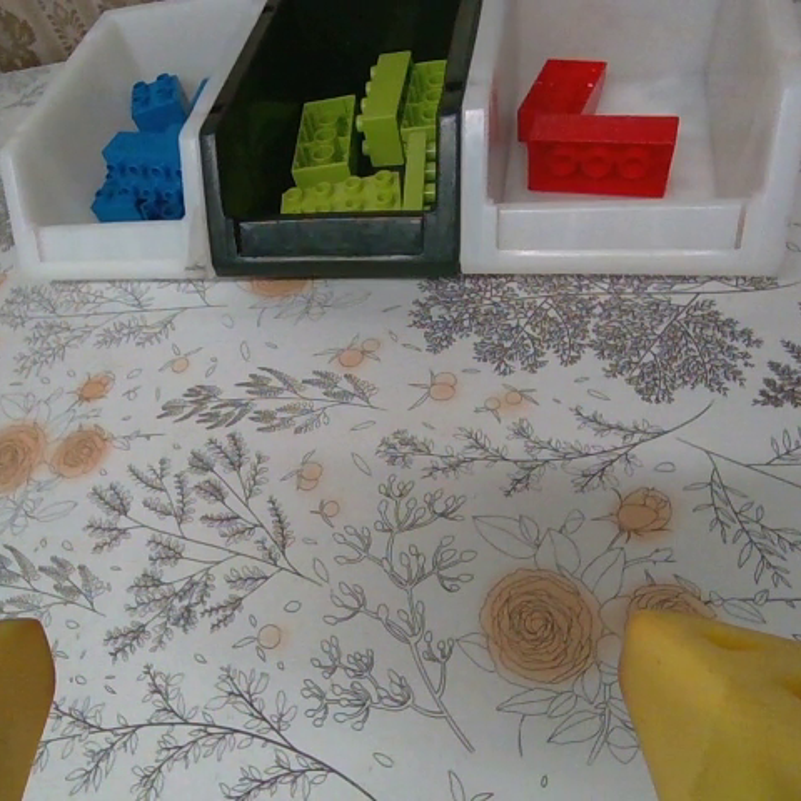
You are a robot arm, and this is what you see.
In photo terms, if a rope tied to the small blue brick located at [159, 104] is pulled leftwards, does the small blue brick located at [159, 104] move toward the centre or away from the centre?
away from the centre
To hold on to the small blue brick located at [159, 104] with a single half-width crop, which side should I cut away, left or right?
right
